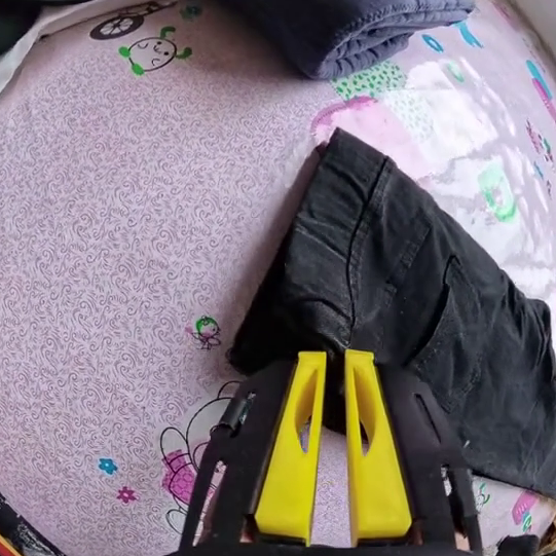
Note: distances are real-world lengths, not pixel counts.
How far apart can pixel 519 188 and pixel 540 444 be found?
17.76 inches

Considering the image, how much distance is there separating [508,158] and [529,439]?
18.37 inches

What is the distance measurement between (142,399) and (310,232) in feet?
0.56

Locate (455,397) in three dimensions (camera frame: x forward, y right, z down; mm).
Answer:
(247, 188, 118)

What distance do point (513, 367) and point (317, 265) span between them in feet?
1.03

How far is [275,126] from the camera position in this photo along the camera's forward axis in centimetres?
24.2

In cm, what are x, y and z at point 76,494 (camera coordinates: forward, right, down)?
(15.5, -17.1, 15.3)

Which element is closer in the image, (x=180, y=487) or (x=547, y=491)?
(x=180, y=487)

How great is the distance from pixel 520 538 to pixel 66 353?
29.15 inches

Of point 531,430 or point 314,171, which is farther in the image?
point 531,430

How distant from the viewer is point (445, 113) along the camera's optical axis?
32.1cm

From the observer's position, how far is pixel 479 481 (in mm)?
270

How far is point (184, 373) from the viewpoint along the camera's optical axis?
0.649 ft

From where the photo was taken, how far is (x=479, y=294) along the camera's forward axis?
0.26m

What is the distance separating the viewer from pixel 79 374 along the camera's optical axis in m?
0.18

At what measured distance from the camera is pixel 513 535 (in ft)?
0.98

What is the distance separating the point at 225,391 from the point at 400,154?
0.28m

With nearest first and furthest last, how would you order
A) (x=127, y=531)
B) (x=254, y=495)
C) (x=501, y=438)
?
1. (x=254, y=495)
2. (x=127, y=531)
3. (x=501, y=438)

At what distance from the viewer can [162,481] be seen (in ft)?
0.58

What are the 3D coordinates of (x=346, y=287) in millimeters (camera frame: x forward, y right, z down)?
(214, 51, 6)

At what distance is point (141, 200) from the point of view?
0.669ft

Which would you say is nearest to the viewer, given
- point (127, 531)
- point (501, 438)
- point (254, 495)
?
point (254, 495)
